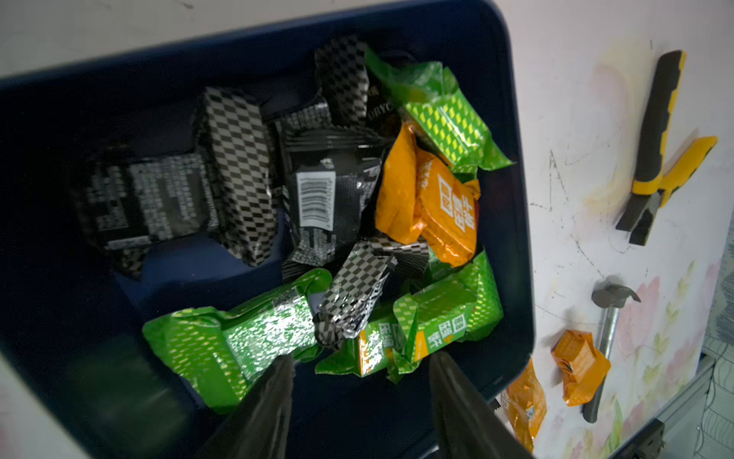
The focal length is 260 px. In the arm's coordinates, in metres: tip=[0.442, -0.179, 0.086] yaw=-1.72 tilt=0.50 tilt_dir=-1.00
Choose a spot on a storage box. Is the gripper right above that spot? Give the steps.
Storage box: pixel (77, 311)
Going straight down, the gripper lands at: (337, 326)
Offset right in the image ≈ -0.091 m
Offset up in the image ≈ 0.024 m
Image right, in the arm's axes = (cos(yaw), sin(yaw)) = (cos(-1.72), sin(-1.72)) = (-0.149, -0.989)
Image up, in the arm's axes = (-sin(yaw), cos(yaw)) = (0.989, -0.149)
Move = offset right × image right + offset up × image up = -0.091 × (-0.149, -0.989) + 0.024 × (0.989, -0.149) = (0.037, 0.086) m
New position = tip + move = (0.442, -0.179) + (0.037, 0.086) = (0.479, -0.093) m
Length of the move = √(0.037² + 0.086²) = 0.094 m
Lined up (within 0.02 m)? 0.094 ≥ 0.02, so no
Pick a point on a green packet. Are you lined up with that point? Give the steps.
Green packet: pixel (421, 87)
Going straight down, the gripper lands at: (337, 326)
Offset right in the image ≈ 0.028 m
Offset up in the image ≈ 0.097 m
Image right, in the arm's axes = (cos(yaw), sin(yaw)) = (cos(-1.72), sin(-1.72)) = (-0.149, -0.989)
Image up, in the arm's axes = (-sin(yaw), cos(yaw)) = (0.989, -0.149)
Move = offset right × image right + offset up × image up = 0.028 × (-0.149, -0.989) + 0.097 × (0.989, -0.149) = (0.092, -0.042) m
New position = tip + move = (0.442, -0.179) + (0.092, -0.042) = (0.534, -0.221) m
Length of the move = √(0.092² + (-0.042)²) = 0.101 m
Lined up (within 0.02 m)? 0.101 ≥ 0.02, so no
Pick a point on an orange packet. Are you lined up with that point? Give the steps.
Orange packet: pixel (585, 365)
Going straight down, the gripper lands at: (337, 326)
Offset right in the image ≈ 0.279 m
Offset up in the image ≈ -0.115 m
Image right, in the arm's axes = (cos(yaw), sin(yaw)) = (cos(-1.72), sin(-1.72)) = (-0.149, -0.989)
Image up, in the arm's axes = (-sin(yaw), cos(yaw)) = (0.989, -0.149)
Move = offset right × image right + offset up × image up = 0.279 × (-0.149, -0.989) + (-0.115) × (0.989, -0.149) = (-0.155, -0.259) m
New position = tip + move = (0.442, -0.179) + (-0.155, -0.259) = (0.287, -0.438) m
Length of the move = √((-0.155)² + (-0.259)²) = 0.302 m
Lined up (within 0.02 m)? 0.302 ≥ 0.02, so no
